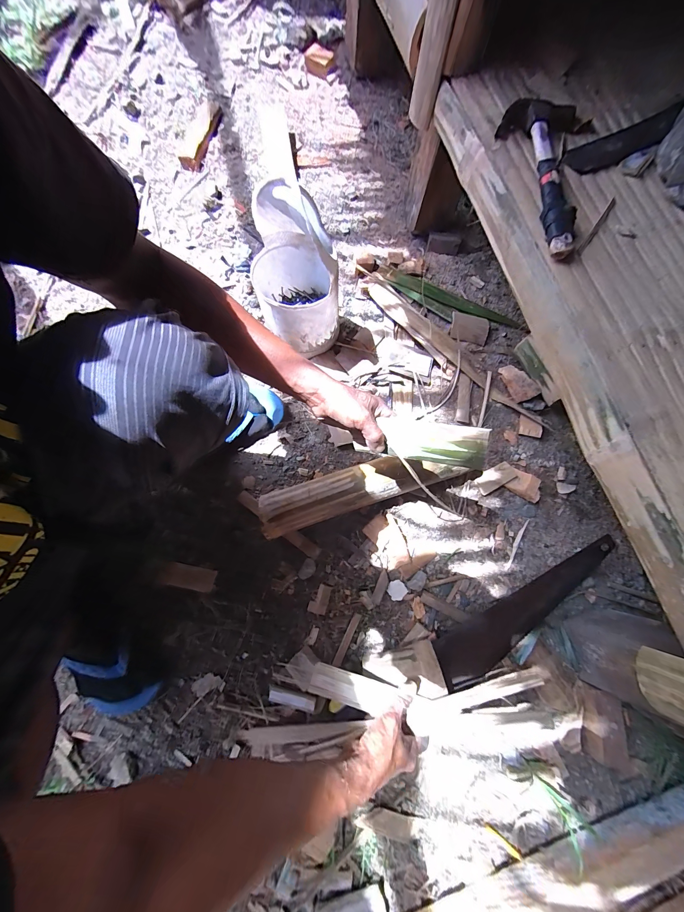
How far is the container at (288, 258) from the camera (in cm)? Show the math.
Opposite edges: (300, 186), (304, 356)
Real size ≈ 29.5 cm
Apparent size = √((304 − 300)² + (356 − 186)²) = 170 px
Focal length ≈ 300 px
Distance = focal length × real size / apparent size = 300 × 29.5 / 170 = 52.1 cm
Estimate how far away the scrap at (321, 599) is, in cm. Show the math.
Opposite edges: (326, 584), (314, 614)
Real size ≈ 5.6 cm
Apparent size = √((326 − 314)² + (614 − 584)²) = 32 px
Distance = focal length × real size / apparent size = 300 × 5.6 / 32 = 52.5 cm
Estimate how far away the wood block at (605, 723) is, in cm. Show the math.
Opposite edges: (583, 684), (626, 773)
Real size ≈ 16.3 cm
Apparent size = √((626 − 583)² + (773 − 684)²) = 99 px
Distance = focal length × real size / apparent size = 300 × 16.3 / 99 = 49.4 cm
